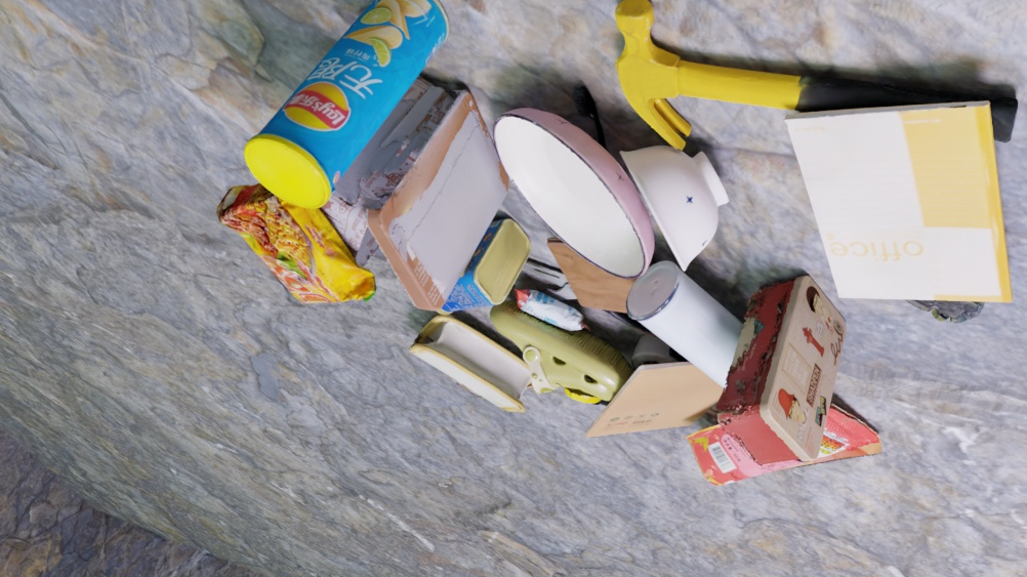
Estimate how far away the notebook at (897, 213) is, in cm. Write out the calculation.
Edge pixels: (786, 118), (1010, 301)
Actual size ≈ 22.7 cm
Size in pixels = √((1010 − 786)² + (301 − 118)²) = 289 px
Focal length ≈ 940 px
Depth = focal length × actual size ÷ size in pixels = 940 × 22.7 ÷ 289 = 73.8 cm
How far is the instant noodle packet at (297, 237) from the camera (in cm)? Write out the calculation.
Edge pixels: (241, 185), (355, 300)
Actual size ≈ 14.1 cm
Size in pixels = √((355 − 241)² + (300 − 185)²) = 162 px
Depth = focal length × actual size ÷ size in pixels = 940 × 14.1 ÷ 162 = 81.8 cm
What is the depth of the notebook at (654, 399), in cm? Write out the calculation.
Edge pixels: (587, 435), (722, 389)
Actual size ≈ 16.5 cm
Size in pixels = √((722 − 587)² + (435 − 389)²) = 143 px
Depth = focal length × actual size ÷ size in pixels = 940 × 16.5 ÷ 143 = 108.5 cm
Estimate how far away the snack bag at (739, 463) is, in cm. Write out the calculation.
Edge pixels: (696, 462), (871, 427)
Actual size ≈ 20.7 cm
Size in pixels = √((871 − 696)² + (462 − 427)²) = 178 px
Depth = focal length × actual size ÷ size in pixels = 940 × 20.7 ÷ 178 = 109.3 cm
